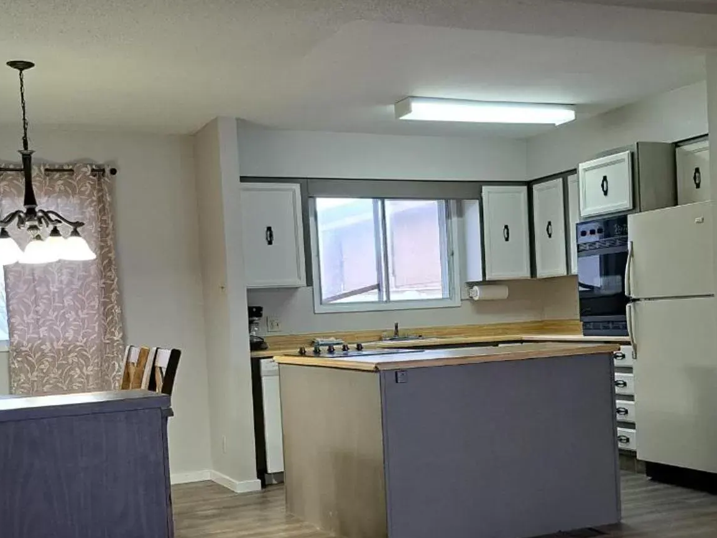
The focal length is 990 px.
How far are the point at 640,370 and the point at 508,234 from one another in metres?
2.22

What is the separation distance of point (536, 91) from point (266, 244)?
2.20m

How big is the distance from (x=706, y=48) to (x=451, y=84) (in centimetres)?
151

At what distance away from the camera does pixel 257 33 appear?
15.4 feet

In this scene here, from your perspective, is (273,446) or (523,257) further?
(523,257)

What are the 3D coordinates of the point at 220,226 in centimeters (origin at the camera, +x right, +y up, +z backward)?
(-90, 27, -667)

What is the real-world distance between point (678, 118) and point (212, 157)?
3.07m

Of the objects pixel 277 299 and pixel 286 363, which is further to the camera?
pixel 277 299

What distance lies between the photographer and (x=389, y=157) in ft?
25.4

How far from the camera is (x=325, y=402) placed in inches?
200

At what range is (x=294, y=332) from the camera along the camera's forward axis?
7459mm

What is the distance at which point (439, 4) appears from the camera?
13.9 feet

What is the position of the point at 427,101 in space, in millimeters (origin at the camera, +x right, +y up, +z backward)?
(451, 1065, -6487)

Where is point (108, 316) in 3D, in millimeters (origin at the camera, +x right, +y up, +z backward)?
(-1670, -331, -6762)

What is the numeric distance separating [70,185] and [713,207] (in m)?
4.10

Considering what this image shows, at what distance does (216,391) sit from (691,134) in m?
3.64

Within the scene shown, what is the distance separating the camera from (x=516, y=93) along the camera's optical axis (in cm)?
639

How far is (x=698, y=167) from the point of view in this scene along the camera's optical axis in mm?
6155

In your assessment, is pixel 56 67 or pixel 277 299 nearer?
pixel 56 67

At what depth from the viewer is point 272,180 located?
7.34 meters

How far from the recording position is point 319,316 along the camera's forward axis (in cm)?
756

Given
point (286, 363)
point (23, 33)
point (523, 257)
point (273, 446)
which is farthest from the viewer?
point (523, 257)

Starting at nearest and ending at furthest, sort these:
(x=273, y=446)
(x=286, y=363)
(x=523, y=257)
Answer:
(x=286, y=363) < (x=273, y=446) < (x=523, y=257)
